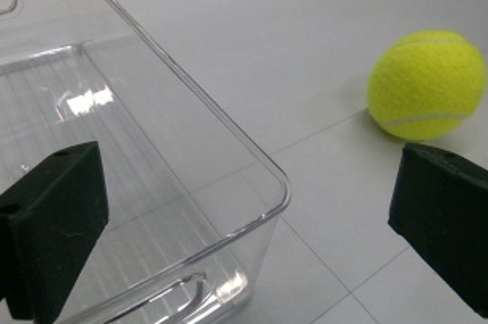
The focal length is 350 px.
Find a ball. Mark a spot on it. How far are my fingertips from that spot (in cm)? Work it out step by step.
Where the fingertips would meet: pixel (242, 175), depth ≈ 10.8 cm
Ball: pixel (426, 84), depth ≈ 19.3 cm
Ahead = object depth - fingertip depth = 19.3 - 10.8 = 8.5 cm
Right of the fingertips ≈ 10.8 cm
Down from the fingertips ≈ -5.5 cm
Total distance = √(ahead² + right² + down²) = √(8.5² + 10.8² + (-5.5)²) = 14.8 cm
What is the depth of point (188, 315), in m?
0.15
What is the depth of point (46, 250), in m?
0.07
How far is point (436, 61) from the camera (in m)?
0.19
